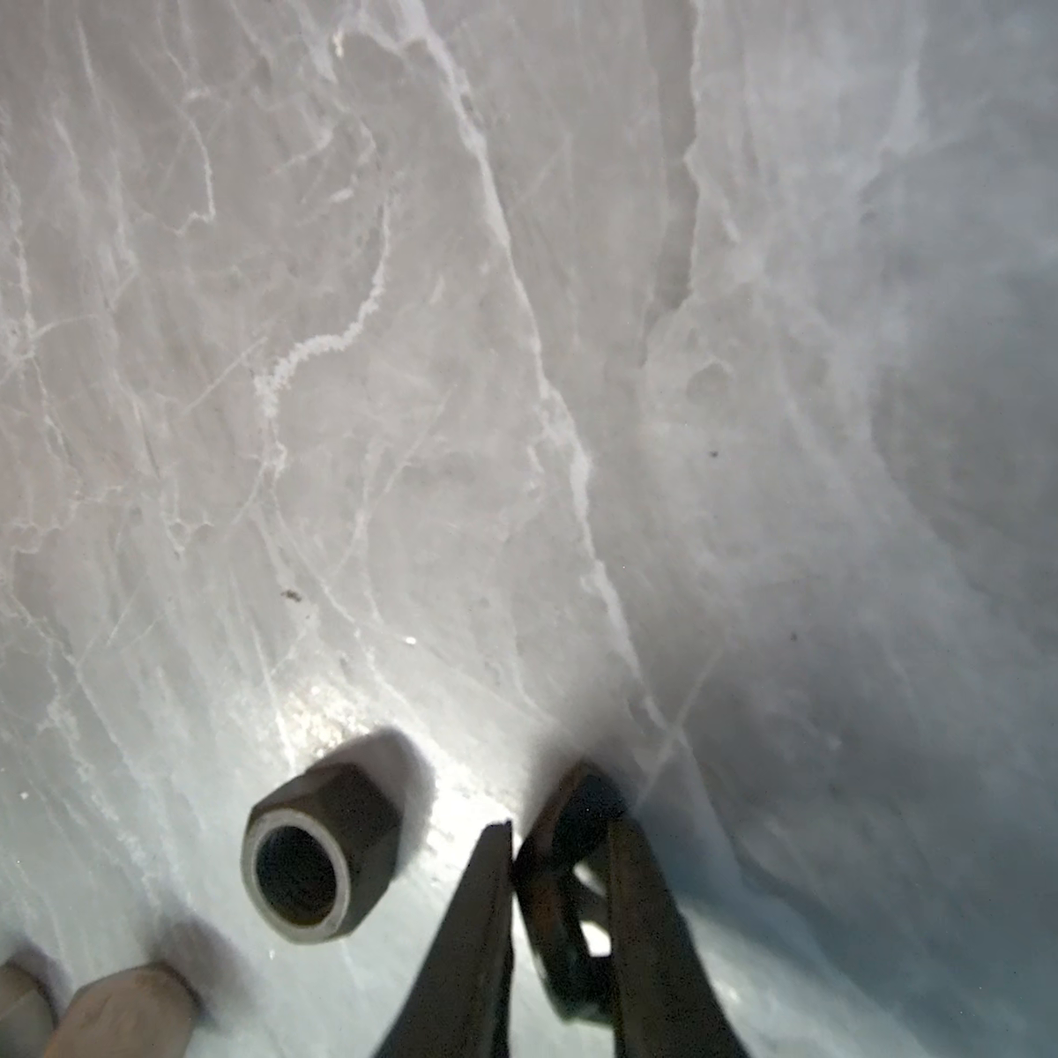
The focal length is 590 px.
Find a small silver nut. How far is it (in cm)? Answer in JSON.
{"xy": [318, 853], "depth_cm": 10.8}
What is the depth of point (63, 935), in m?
0.139
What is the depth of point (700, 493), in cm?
9.0
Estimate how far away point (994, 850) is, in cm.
8.2
